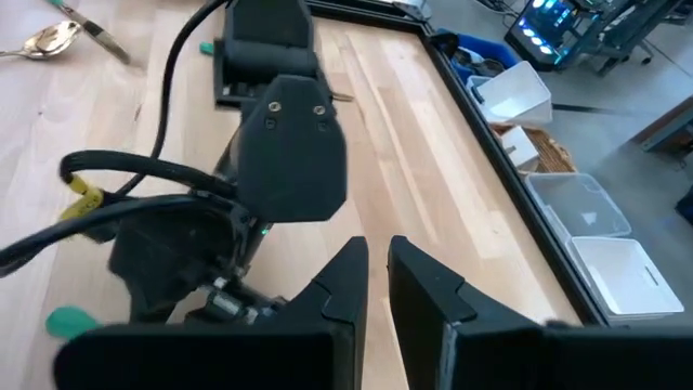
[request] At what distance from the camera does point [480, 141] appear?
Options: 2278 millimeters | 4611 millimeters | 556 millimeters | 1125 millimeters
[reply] 556 millimeters
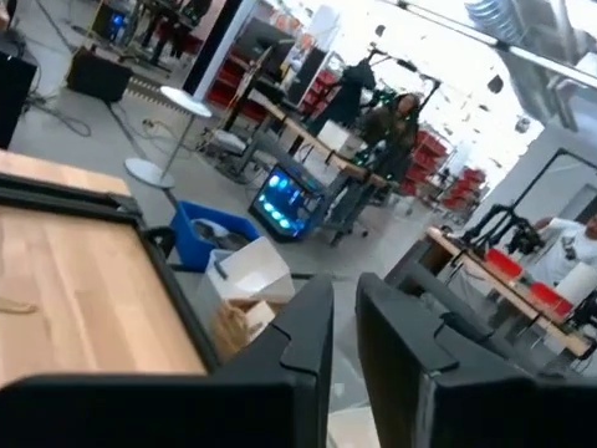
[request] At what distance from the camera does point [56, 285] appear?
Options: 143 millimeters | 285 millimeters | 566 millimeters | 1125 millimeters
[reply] 566 millimeters
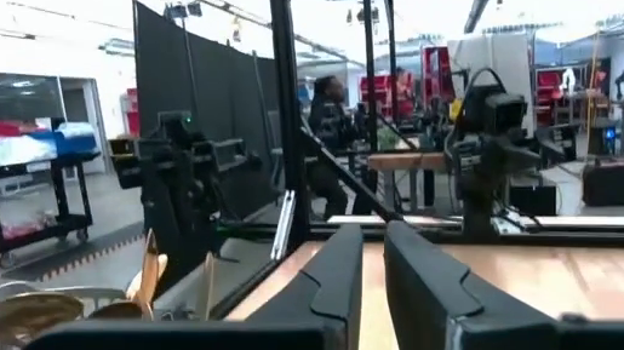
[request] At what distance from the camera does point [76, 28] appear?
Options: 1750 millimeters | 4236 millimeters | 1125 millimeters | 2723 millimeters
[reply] 4236 millimeters
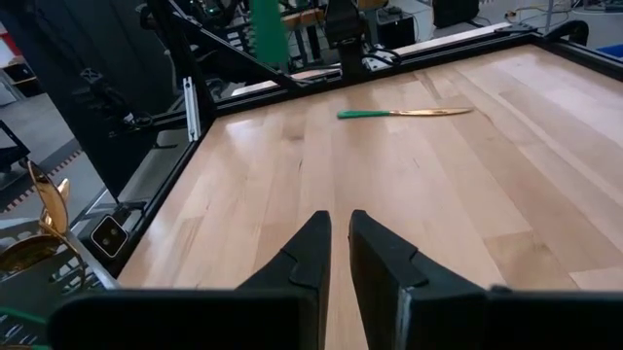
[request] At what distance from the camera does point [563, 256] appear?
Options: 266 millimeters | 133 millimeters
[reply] 266 millimeters
